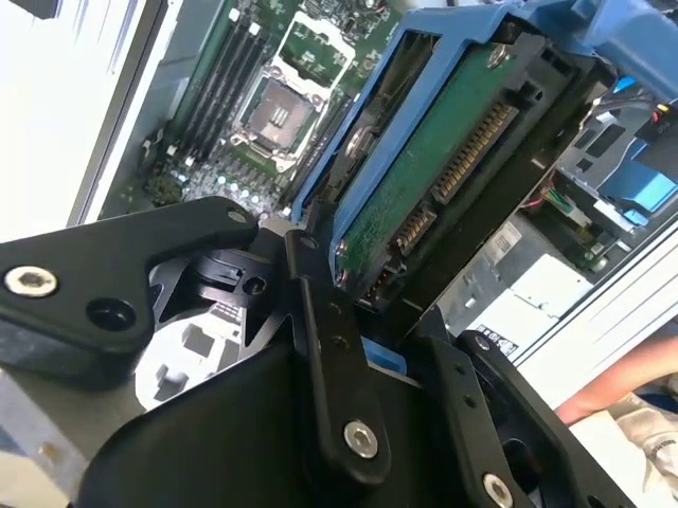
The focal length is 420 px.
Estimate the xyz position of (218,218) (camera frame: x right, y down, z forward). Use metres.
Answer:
(-0.029, -0.008, 0.104)

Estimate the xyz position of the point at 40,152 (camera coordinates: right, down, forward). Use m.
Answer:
(-0.343, -0.115, 0.481)

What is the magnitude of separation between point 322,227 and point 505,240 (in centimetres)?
31.8

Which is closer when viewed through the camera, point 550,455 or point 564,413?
point 550,455

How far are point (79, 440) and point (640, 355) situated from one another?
1.027 metres

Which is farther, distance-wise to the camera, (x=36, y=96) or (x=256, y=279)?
(x=36, y=96)

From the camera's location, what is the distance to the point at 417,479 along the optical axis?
0.240 feet

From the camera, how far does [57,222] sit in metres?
0.520

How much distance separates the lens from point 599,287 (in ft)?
1.204

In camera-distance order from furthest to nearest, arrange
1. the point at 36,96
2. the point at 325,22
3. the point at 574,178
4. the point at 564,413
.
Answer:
the point at 564,413 > the point at 36,96 > the point at 325,22 > the point at 574,178

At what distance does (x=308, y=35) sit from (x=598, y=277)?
1.147ft

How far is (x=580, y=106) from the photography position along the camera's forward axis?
0.279ft

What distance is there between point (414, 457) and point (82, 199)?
13.91 inches

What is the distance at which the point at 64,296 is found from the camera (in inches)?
2.55

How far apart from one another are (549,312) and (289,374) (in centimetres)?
36.2

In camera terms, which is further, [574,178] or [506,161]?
[574,178]

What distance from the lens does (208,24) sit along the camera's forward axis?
0.387m

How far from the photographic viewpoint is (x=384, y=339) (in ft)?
0.377

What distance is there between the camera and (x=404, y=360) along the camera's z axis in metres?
0.111

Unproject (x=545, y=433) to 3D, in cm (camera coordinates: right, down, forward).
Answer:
(4.6, 4.1, 9.3)

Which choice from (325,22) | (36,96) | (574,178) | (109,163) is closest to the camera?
(109,163)

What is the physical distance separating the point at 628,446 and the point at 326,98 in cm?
88.2

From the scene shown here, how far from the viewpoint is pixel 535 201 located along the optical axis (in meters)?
0.455
